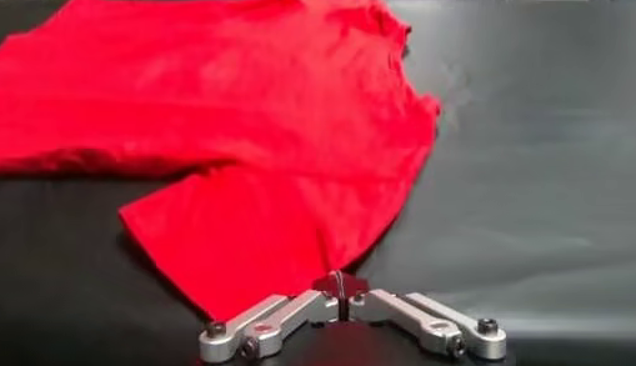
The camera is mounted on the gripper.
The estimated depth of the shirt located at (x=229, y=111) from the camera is 397 millimeters.
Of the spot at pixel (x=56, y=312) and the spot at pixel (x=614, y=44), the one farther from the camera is the spot at pixel (x=614, y=44).
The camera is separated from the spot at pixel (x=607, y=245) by 292 millimeters.
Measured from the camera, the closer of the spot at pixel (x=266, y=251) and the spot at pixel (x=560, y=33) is the spot at pixel (x=266, y=251).
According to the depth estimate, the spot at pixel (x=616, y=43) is 561 millimeters from the camera.
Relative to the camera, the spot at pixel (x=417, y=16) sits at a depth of 651 millimeters.
